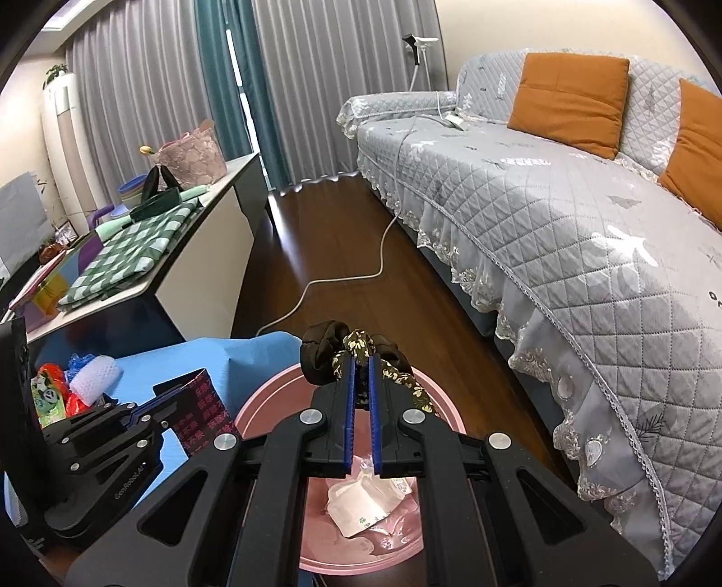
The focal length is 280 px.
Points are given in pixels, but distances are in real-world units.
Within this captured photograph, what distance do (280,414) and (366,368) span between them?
0.25m

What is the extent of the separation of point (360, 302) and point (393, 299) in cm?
9.7

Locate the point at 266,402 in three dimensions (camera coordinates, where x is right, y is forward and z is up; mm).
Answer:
(-112, 303, -126)

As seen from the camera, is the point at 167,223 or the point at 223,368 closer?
the point at 223,368

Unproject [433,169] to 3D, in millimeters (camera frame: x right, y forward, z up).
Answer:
(169, 577, 294)

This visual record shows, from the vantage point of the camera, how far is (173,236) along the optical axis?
36.5 centimetres

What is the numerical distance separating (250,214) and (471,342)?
810 millimetres

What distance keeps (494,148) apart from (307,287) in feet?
2.31

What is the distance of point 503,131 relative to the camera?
0.79 meters

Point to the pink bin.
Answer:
(402, 530)

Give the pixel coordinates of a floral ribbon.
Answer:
(348,351)

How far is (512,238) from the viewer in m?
0.37

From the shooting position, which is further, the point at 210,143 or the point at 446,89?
the point at 446,89

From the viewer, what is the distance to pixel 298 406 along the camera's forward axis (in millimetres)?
332

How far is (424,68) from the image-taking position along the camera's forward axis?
56.26 inches

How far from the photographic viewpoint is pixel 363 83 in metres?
1.58

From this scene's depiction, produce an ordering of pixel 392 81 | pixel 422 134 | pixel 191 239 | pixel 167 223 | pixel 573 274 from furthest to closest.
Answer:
pixel 392 81 → pixel 422 134 → pixel 191 239 → pixel 167 223 → pixel 573 274

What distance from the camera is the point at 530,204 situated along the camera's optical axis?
1.036 feet

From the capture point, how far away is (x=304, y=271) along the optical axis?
1.00 metres
